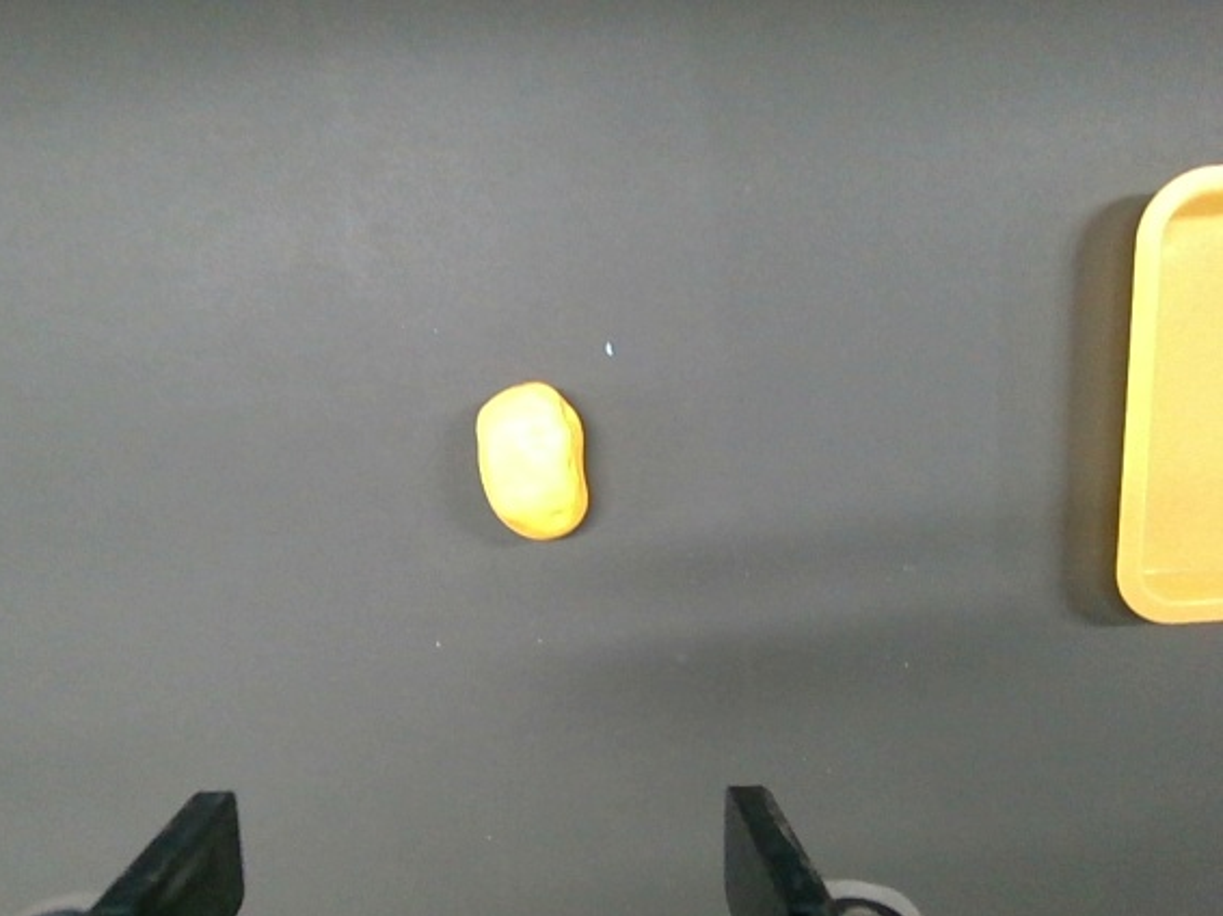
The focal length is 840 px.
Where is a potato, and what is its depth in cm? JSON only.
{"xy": [532, 461], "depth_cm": 47.7}
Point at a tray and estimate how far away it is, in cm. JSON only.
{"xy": [1170, 411], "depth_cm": 50.0}
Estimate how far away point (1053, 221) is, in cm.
48.7
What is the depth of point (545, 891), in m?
0.588
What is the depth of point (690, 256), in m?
0.499
